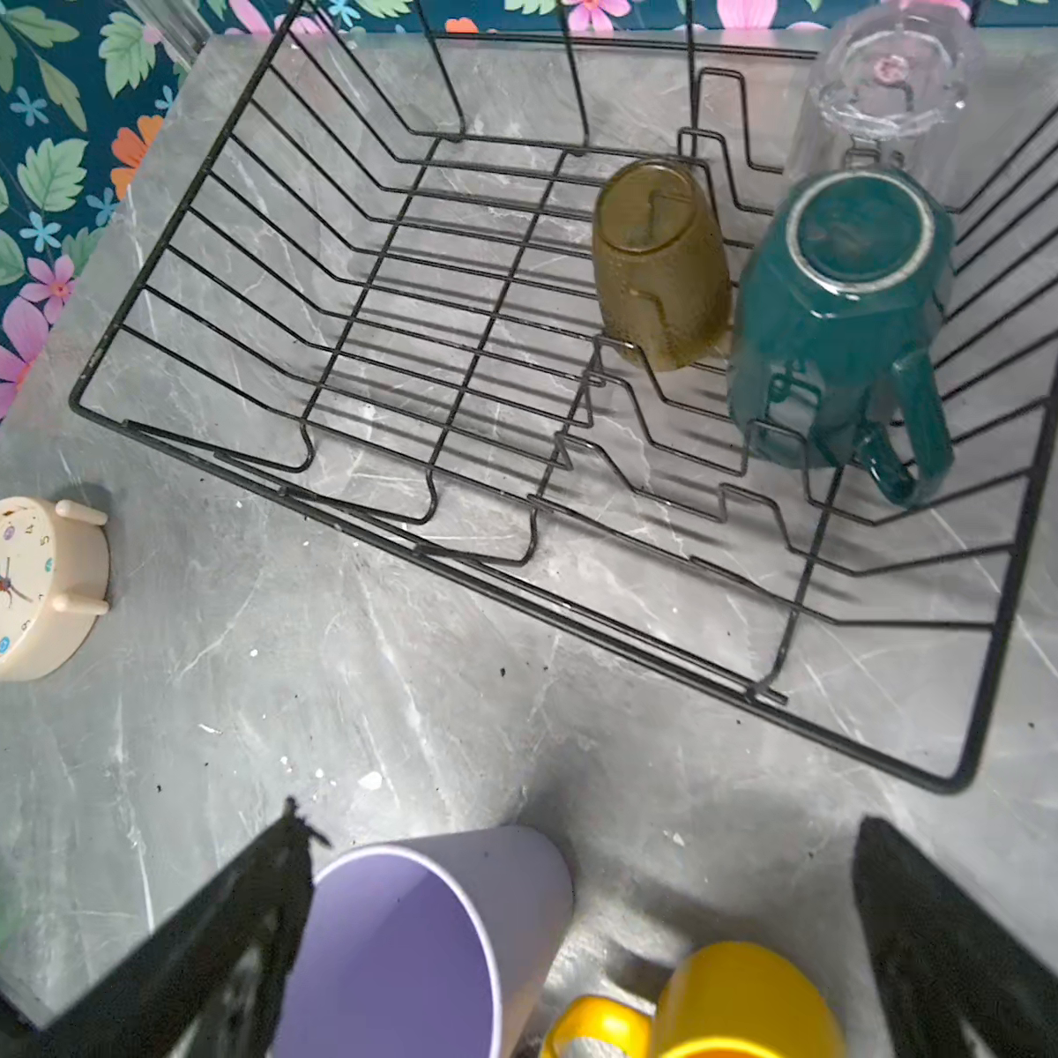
Prompt: Which side of the cream round alarm clock, right or left in the image, would need padding to protect it from a sideways knock against the olive tumbler seen at 661,266?
Response: Right

Prompt: If your gaze crosses the photo side to side and lands on the cream round alarm clock earlier than the dark green mug seen at 844,280, which edge is it heading toward, right or left?
Response: Right

Prompt: If a gripper meant to grasp the leftmost of the olive tumbler seen at 661,266 or the lilac tumbler seen at 438,920 in the image slipped onto the other one, which did it end up grasping?
Response: The olive tumbler

Prompt: Would the dark green mug seen at 844,280 have to move leftward in the picture to reach its centre?
Response: Yes

Prompt: Scanning upward from the bottom edge of the image, which of the cream round alarm clock or the dark green mug seen at 844,280 do you hit first?
Response: The cream round alarm clock

Prompt: To hide the yellow mug seen at 738,1004, which half of the photo should you cover, the right or left?
Response: Right

